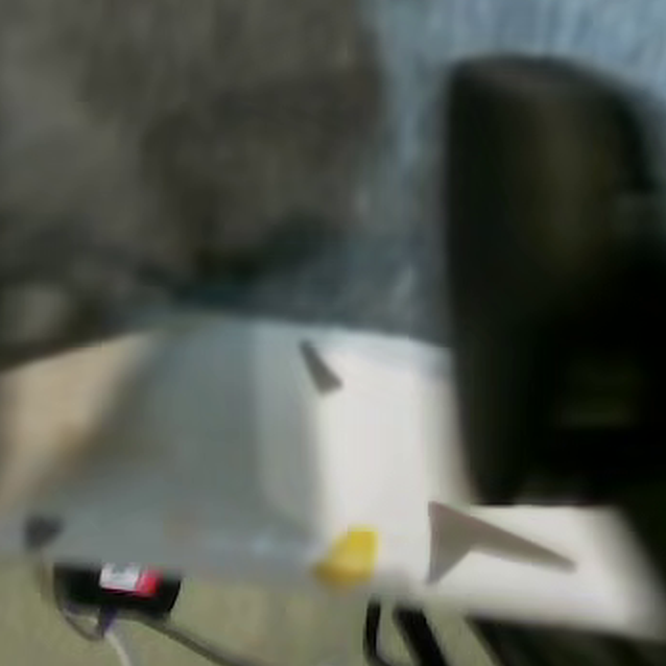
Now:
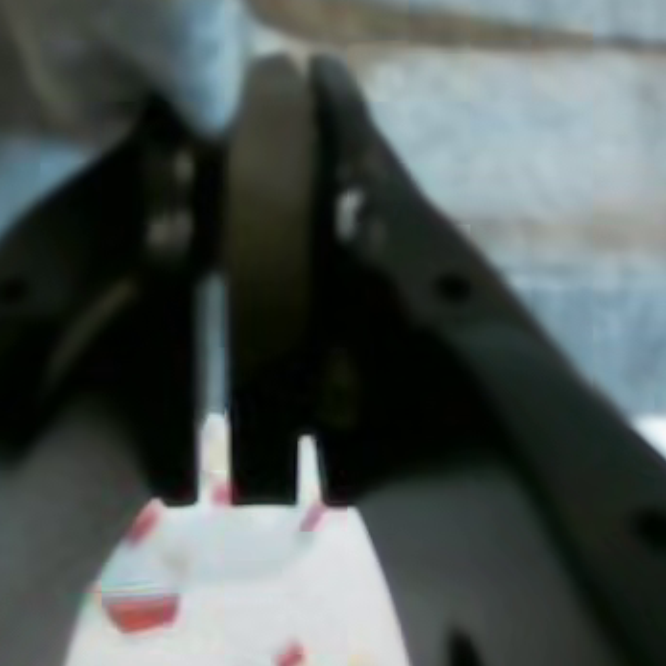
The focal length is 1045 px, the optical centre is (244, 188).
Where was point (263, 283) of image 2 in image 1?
moved
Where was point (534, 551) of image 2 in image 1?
on the gripper
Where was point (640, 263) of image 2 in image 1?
out of view
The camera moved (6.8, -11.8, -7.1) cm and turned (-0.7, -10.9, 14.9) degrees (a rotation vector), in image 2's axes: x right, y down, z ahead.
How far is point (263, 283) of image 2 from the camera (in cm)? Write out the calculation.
Same point in image 1: it moved, so can't triangulate
Depth ~ 9.6 cm
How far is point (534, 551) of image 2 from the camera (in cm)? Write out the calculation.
Same point in image 1: it moves with the camera, so can't triangulate
Depth ~ 6.6 cm
